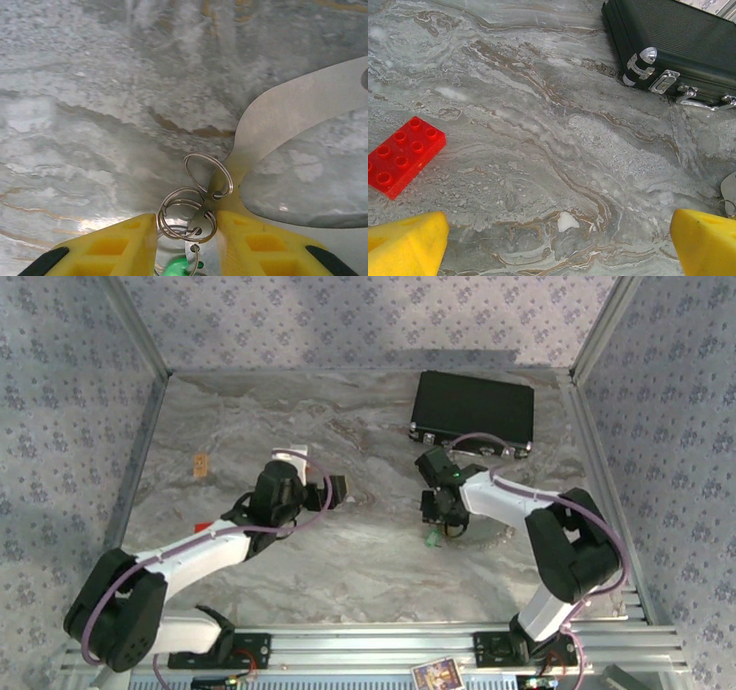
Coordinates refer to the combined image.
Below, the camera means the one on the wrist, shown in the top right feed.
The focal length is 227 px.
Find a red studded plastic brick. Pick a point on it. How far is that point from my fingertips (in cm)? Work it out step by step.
Where the fingertips would meet: at (557, 223), depth ≈ 9.3 cm
Red studded plastic brick: at (402, 155), depth ≈ 17.6 cm
Forward = object depth - fingertip depth = 17.6 - 9.3 = 8.3 cm
Right of the fingertips ≈ -12.1 cm
Down from the fingertips ≈ -2.1 cm
Total distance = √(forward² + right² + down²) = √(8.3² + (-12.1)² + (-2.1)²) = 14.8 cm
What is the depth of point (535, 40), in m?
0.333
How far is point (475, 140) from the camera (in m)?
0.225
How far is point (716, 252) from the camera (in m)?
0.068
